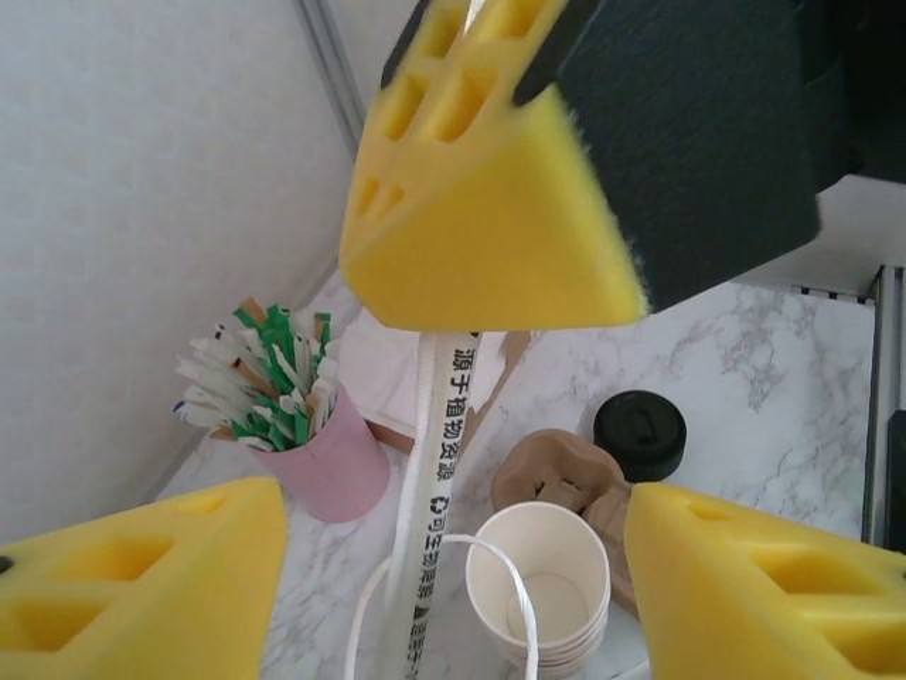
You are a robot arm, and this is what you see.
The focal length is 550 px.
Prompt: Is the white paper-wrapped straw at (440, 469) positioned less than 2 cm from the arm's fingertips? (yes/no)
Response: yes

